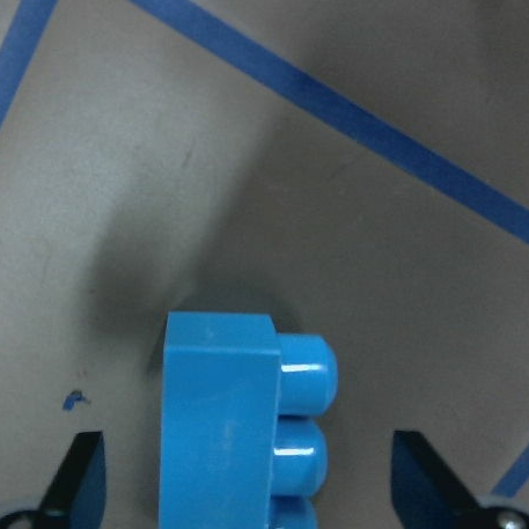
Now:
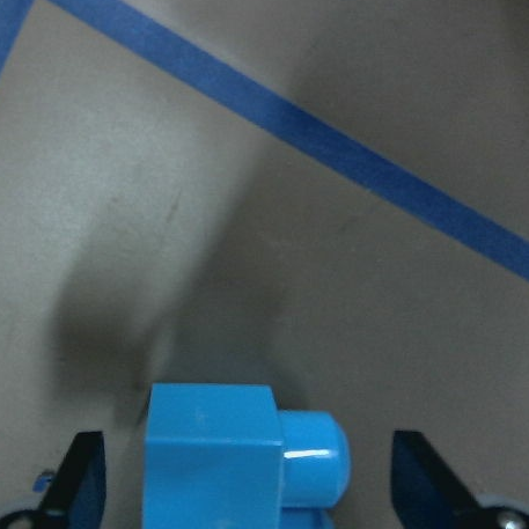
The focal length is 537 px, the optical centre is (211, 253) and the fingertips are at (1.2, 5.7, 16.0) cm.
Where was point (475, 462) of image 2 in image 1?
[448, 388]
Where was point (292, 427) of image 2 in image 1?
[288, 347]
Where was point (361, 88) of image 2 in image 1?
[349, 50]
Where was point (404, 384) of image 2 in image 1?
[385, 315]
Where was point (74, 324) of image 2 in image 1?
[101, 259]
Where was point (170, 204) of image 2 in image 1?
[185, 151]
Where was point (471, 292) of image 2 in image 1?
[444, 232]
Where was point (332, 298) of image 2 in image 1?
[324, 236]
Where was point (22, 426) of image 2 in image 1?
[55, 350]
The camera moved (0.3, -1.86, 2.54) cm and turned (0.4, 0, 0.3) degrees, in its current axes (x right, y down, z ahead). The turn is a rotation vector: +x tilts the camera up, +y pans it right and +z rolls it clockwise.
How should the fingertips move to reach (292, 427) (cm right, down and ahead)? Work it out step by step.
In image 1: (288, 347)
Lens distortion: small
Without the rotation = (288, 347) rotated by (-0.4, 0, -0.3) degrees = (289, 350)
Disparity in y = 350 - 427 = -77 px
Pixels from centre = 350 - 253 = 97 px
Depth = (focal length * move down - pixels from centre * move ahead) / disparity = (537 * (-1.86) - 97 * 2.54) / (-77) = (-998.82 - 246.38) / (-77) = -1245.2 / (-77) = 16.2 cm
Right of the camera = (x - centre x) * depth / focal length = (292 - 211) * 16.2 / 537 = 2.4 cm
Down from the camera = (y - centre y) * depth / focal length = (427 - 253) * 16.2 / 537 = 5.2 cm
From the fingertips = (right, down, depth) - fingertips = (2.4, 5.2, 16.2) - (1.2, 5.7, 16.0) = (1.2, -0.5, 0.2) cm
Would the fingertips close on that exact spot? yes
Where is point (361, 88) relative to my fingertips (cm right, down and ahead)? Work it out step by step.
In image 1: (349, 50)
Lens distortion: small
Without the rotation = (349, 50) rotated by (-0.4, 0, -0.3) degrees = (348, 54)
Disparity in y = 54 - 88 = -34 px
Pixels from centre = 54 - 253 = -199 px
Depth = (focal length * move down - pixels from centre * move ahead) / disparity = (537 * (-1.86) - (-199) * 2.54) / (-34) = (-998.82 - (-505.46)) / (-34) = -493.36 / (-34) = 14.5 cm
Right of the camera = (x - centre x) * depth / focal length = (361 - 211) * 14.5 / 537 = 4.1 cm
Down from the camera = (y - centre y) * depth / focal length = (88 - 253) * 14.5 / 537 = -4.5 cm
From the fingertips = (right, down, depth) - fingertips = (4.1, -4.5, 14.5) - (1.2, 5.7, 16.0) = (2.9, -10.2, -1.5) cm
Would the fingertips close on that exact spot? no
